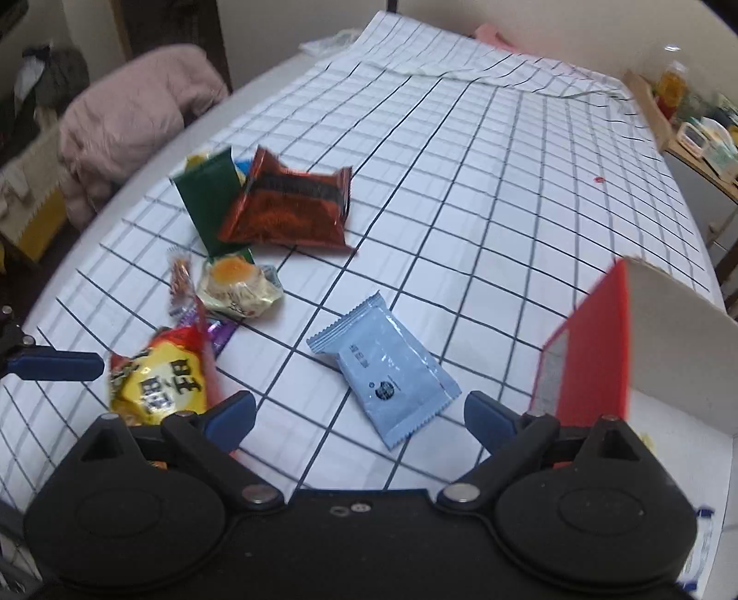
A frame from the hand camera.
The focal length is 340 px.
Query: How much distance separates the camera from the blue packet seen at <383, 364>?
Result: 210 mm
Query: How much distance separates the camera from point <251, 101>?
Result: 441 mm
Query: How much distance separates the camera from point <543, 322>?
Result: 247 mm
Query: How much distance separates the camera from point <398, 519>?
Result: 51 mm
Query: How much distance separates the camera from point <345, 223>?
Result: 296 mm
